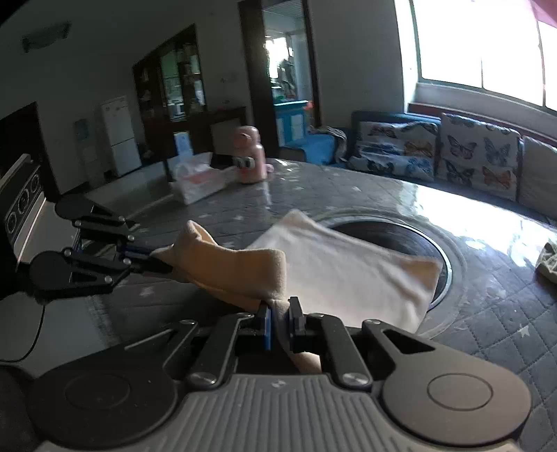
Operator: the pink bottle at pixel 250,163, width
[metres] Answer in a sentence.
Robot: Edge to edge, the pink bottle at pixel 250,163 spans 0.084 m.
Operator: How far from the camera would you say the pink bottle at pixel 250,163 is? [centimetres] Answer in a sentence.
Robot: The depth of the pink bottle at pixel 250,163 is 66.0 cm.
